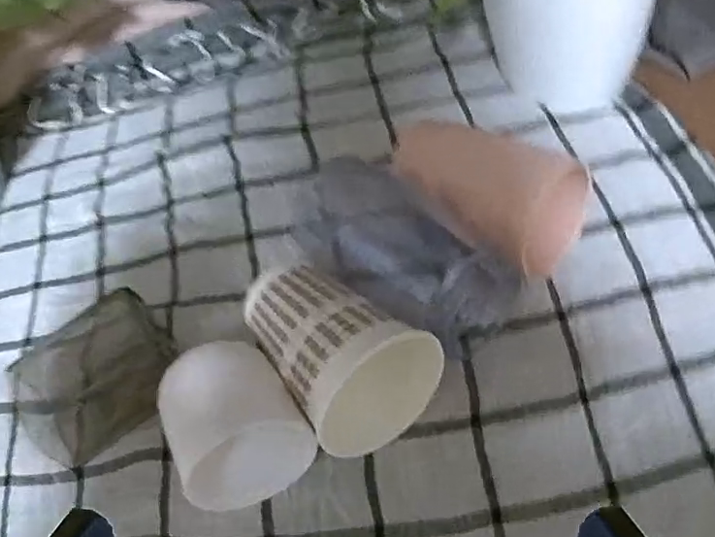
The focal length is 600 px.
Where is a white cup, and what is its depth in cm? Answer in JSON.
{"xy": [230, 427], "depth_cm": 25.2}
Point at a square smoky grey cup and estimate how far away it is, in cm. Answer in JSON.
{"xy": [94, 367], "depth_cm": 35.6}
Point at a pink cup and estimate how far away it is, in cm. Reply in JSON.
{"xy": [502, 192], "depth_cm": 29.5}
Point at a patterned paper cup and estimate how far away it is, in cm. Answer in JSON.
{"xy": [346, 348], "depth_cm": 26.0}
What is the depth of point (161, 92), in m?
0.519
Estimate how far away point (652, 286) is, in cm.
31.8
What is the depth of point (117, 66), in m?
0.506
